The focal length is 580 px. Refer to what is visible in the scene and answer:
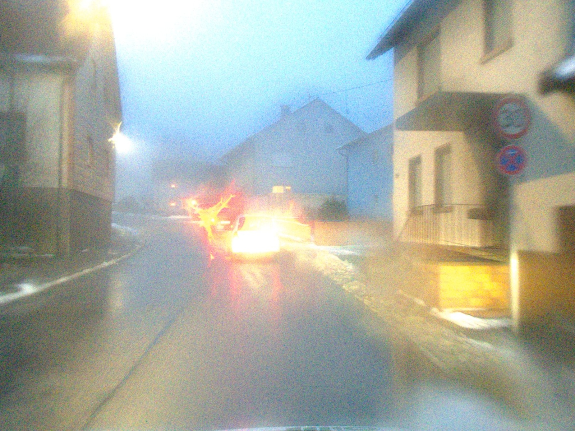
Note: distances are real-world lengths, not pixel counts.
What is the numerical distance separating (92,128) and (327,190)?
30.9m

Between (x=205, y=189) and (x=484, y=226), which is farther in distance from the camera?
(x=205, y=189)

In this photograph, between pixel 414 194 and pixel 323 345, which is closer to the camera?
pixel 323 345

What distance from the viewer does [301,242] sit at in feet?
84.7

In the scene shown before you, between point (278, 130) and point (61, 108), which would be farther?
point (278, 130)

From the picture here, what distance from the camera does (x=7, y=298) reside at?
409 inches

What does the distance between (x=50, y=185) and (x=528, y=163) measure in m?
14.6

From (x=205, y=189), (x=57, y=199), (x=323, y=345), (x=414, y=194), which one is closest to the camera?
(x=323, y=345)

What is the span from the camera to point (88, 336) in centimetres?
751

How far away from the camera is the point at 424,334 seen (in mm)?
7519

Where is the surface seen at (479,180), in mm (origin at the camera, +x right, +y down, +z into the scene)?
(3598, -627, 10783)

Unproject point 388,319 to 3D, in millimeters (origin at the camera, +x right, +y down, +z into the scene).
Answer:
(1503, 1477, 8627)

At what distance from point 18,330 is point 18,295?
3.16 m

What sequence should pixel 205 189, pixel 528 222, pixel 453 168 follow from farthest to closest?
pixel 205 189 > pixel 453 168 > pixel 528 222

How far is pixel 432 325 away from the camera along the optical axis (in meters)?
7.89

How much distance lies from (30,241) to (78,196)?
2171 mm

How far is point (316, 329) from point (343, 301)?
246cm

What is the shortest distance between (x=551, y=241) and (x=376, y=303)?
9.91 ft

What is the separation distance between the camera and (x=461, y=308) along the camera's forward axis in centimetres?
900

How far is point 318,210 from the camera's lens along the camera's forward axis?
1619 inches

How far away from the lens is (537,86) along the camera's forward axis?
7.49m

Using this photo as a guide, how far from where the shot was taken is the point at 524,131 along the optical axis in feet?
31.1

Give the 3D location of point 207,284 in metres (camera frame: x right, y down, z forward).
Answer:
(-1.70, 1.42, 12.45)
